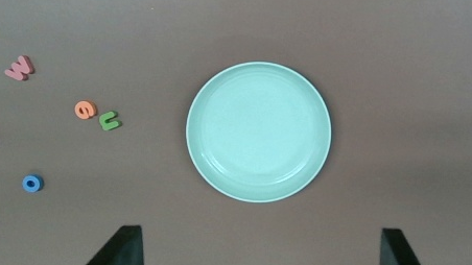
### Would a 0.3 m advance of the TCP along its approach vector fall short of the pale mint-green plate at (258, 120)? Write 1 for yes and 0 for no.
1

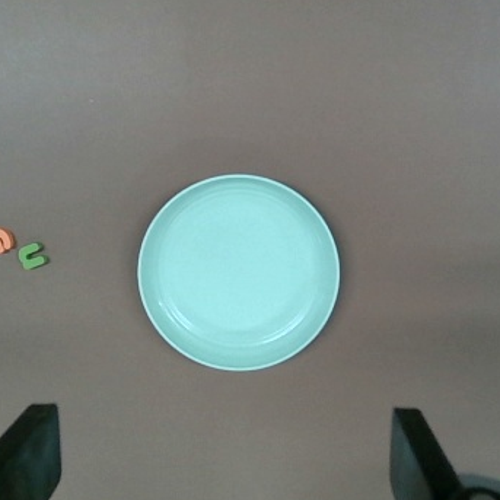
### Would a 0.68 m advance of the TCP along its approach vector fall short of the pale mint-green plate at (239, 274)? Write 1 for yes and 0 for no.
0

